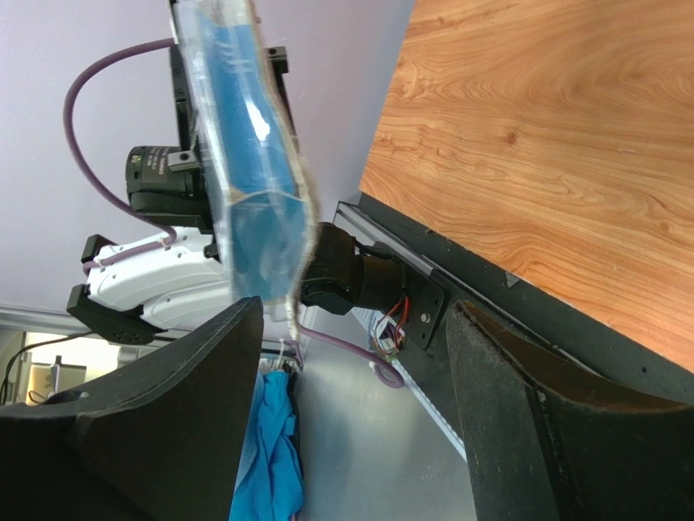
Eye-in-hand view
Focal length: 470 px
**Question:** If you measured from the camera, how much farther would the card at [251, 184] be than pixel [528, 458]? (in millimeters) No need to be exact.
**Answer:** 34 mm more distance.

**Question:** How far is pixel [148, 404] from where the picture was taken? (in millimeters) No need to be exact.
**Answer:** The camera is 72 mm from pixel [148, 404].

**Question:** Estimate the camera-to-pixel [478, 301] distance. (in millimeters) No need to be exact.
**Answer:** Close to 443 mm.

